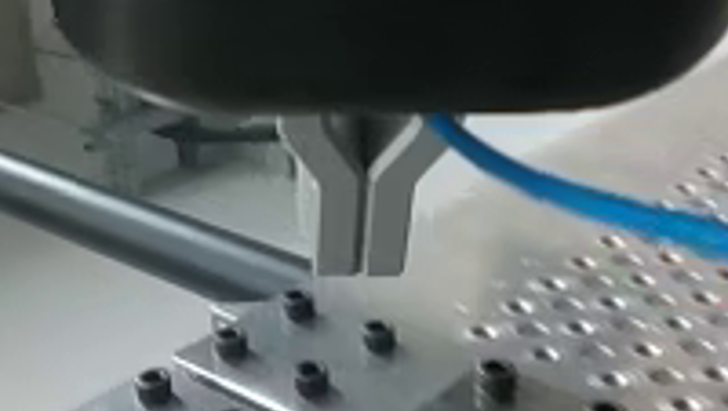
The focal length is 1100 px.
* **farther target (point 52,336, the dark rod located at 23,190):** point 52,336
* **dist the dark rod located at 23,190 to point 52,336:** 124 cm
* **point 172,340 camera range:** 168 cm
